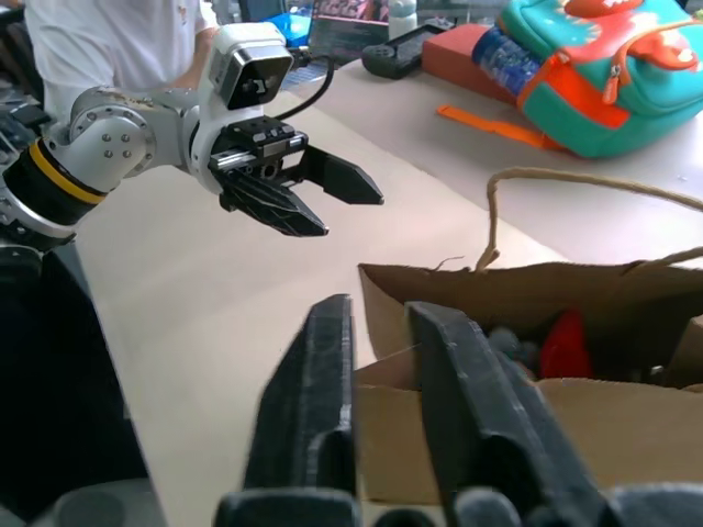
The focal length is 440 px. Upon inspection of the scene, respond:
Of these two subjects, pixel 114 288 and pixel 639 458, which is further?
pixel 114 288

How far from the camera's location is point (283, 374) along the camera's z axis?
68mm

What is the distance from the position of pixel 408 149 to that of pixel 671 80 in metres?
0.27

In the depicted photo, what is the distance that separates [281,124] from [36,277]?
0.22m

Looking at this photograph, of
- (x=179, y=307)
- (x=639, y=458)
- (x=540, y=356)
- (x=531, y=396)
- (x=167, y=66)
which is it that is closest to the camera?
(x=531, y=396)

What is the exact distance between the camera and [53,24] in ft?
2.52

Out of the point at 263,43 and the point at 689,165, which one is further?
the point at 689,165

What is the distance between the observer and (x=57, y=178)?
0.28m

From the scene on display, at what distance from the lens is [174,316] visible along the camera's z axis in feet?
1.31

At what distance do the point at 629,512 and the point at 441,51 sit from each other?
0.70 meters

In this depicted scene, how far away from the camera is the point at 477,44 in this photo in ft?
1.65

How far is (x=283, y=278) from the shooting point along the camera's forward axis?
416mm

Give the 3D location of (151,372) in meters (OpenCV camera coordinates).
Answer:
(-0.163, 0.088, 0.360)

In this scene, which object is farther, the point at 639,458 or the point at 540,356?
the point at 540,356

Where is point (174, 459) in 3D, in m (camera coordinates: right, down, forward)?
(-0.122, 0.137, 0.306)

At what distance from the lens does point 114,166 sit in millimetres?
287

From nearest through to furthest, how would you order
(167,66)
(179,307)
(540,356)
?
1. (540,356)
2. (179,307)
3. (167,66)

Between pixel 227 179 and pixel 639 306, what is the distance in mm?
247

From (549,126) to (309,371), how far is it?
0.48m

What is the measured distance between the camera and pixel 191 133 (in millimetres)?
290

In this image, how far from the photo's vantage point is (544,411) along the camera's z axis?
62 mm

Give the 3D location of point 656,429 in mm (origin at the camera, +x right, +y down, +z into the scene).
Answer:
(116, 60, 159)

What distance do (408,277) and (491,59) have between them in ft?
1.29
